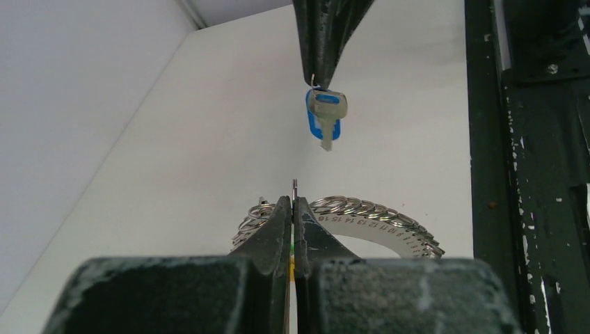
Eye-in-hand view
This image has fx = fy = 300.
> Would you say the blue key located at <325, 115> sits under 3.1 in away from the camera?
no
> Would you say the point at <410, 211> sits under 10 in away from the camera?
no
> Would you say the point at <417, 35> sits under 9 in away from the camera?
no
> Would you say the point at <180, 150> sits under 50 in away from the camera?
yes
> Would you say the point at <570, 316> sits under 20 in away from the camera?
yes
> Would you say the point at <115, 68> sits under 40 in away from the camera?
yes
